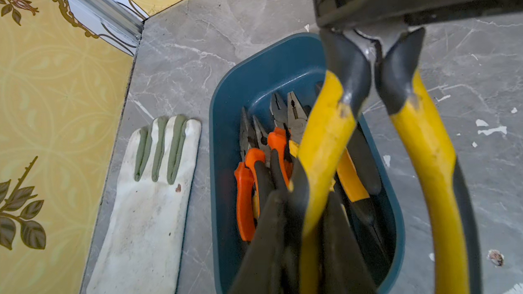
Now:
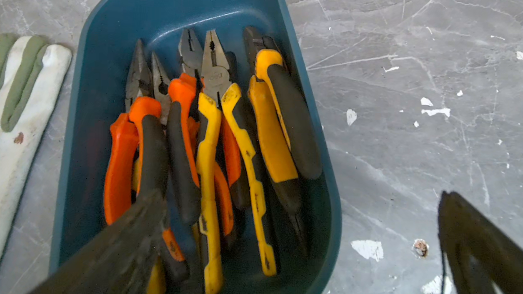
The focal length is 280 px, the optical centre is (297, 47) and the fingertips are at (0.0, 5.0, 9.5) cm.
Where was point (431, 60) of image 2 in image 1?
[480, 84]
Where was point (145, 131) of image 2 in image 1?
[257, 173]
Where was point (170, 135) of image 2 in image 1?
[273, 174]
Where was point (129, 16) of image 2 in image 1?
[235, 91]
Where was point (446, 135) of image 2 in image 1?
[506, 152]
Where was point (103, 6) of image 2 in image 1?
[219, 89]
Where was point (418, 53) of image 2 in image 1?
[467, 80]
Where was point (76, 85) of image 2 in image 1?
[211, 146]
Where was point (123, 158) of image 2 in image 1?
[245, 195]
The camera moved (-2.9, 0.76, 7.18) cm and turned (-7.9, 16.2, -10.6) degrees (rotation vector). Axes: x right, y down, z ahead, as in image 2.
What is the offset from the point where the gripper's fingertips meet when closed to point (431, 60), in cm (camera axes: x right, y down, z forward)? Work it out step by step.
Match in image 1: (480, 84)
Lens distortion: small
Without the rotation = (480, 84) rotated by (7.9, -16.2, 10.6) degrees = (376, 65)
Shift in x = 376 − 431 = -55 px
Pixels from centre = 376 − 297 = 79 px
Depth = (focal length × move right − pixels from centre × move ahead) ÷ shift = (280 × (-2.9) − 79 × 7.18) ÷ (-55) = (-812 − 567.22) ÷ (-55) = -1379.22 ÷ (-55) = 25.1 cm
Right of the camera = (x − centre x) × depth ÷ focal length = (431 − 297) × 25.1 ÷ 280 = 12.0 cm
Down from the camera = (y − centre y) × depth ÷ focal length = (60 − 47) × 25.1 ÷ 280 = 1.2 cm
From the fingertips = (right, down, depth) − fingertips = (12.0, 1.2, 25.1) − (0.0, 5.0, 9.5) = (12.0, -3.8, 15.6) cm
Is that point where the fingertips would close? no
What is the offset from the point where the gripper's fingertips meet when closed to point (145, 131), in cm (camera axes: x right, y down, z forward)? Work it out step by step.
Match in image 1: (257, 173)
Lens distortion: small, but non-square pixels can throw off triangulation
Depth ≈ 19.3 cm
Right of the camera ≈ -10.5 cm
Down from the camera ≈ 5.4 cm
From the fingertips = (right, down, depth) − fingertips = (-10.5, 5.4, 19.3) − (0.0, 5.0, 9.5) = (-10.5, 0.4, 9.8) cm
Is that point where the fingertips would close? no
